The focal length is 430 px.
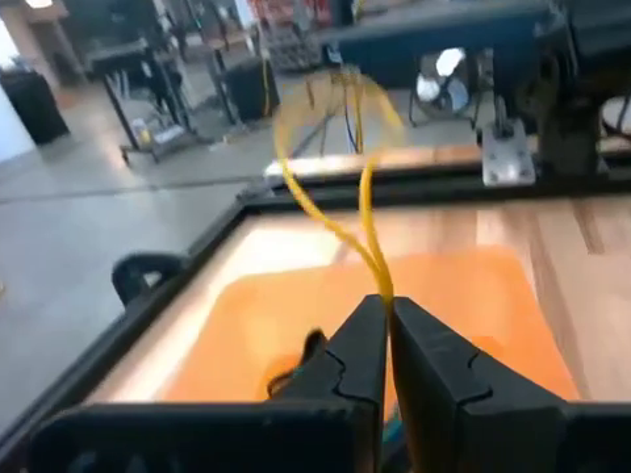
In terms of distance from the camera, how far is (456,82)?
10.346ft

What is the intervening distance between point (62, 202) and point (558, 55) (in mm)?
3996

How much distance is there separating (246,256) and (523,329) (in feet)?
0.946

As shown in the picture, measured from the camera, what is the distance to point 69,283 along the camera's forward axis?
2.419 m

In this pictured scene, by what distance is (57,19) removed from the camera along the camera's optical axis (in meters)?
4.811

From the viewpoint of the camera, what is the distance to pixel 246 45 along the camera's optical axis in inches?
168.82

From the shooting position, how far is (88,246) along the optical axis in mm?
2788

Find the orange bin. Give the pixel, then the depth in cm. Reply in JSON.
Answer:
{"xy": [452, 309], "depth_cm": 28.7}

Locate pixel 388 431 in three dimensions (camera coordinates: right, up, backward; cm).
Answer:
(3.8, -10.1, -21.5)

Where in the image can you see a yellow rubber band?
[345,184]

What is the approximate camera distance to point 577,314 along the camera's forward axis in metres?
0.274

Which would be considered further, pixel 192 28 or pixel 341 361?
pixel 192 28

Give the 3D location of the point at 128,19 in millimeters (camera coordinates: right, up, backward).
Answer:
(-1623, 1895, -3836)

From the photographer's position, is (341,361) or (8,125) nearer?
(341,361)

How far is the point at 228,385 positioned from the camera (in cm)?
26.8

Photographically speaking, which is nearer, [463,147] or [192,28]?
[463,147]

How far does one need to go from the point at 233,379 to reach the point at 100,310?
2.093 m

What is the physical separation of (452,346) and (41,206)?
168.19 inches

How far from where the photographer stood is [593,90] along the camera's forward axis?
339 mm
